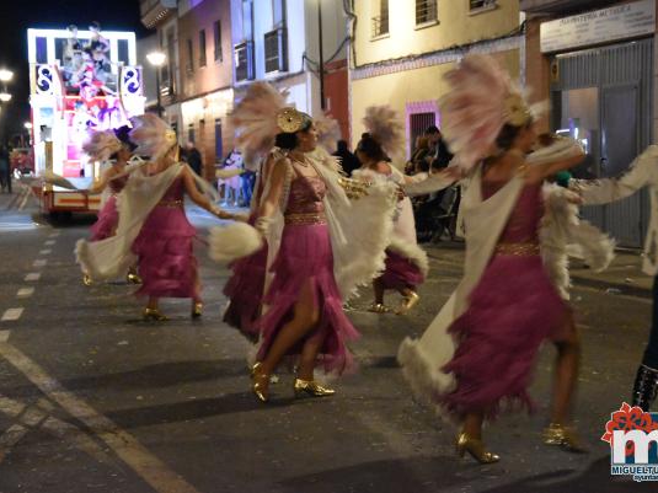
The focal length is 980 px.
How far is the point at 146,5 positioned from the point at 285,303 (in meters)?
42.1

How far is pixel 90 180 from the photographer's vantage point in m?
22.2

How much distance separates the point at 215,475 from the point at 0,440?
4.73 feet

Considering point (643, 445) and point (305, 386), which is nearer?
point (643, 445)

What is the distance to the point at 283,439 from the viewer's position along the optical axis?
5348 mm

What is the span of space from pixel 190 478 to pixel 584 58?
41.9ft

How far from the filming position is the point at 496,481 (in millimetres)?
4563

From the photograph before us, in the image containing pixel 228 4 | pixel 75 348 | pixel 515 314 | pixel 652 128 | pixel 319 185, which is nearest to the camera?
pixel 515 314

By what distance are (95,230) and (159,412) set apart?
20.5ft

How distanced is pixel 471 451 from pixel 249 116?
8.33ft

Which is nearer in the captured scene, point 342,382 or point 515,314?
point 515,314

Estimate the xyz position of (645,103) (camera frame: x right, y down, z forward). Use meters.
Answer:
(4.72, -2.13, 14.64)

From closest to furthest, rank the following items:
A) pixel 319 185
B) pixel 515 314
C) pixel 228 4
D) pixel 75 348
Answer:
1. pixel 515 314
2. pixel 319 185
3. pixel 75 348
4. pixel 228 4

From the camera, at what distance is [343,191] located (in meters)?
6.22

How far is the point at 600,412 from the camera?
5.73 m

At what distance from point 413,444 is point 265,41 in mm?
26151

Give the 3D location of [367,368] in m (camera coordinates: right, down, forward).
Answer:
(0.27, 0.88, 7.07)

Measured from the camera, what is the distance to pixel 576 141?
185 inches

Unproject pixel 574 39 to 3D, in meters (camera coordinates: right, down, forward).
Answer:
(3.94, -3.31, 15.71)

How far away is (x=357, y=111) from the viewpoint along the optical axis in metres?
25.0

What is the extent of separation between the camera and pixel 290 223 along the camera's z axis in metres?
6.07

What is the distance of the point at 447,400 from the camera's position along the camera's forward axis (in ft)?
15.7

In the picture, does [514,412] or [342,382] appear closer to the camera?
[514,412]
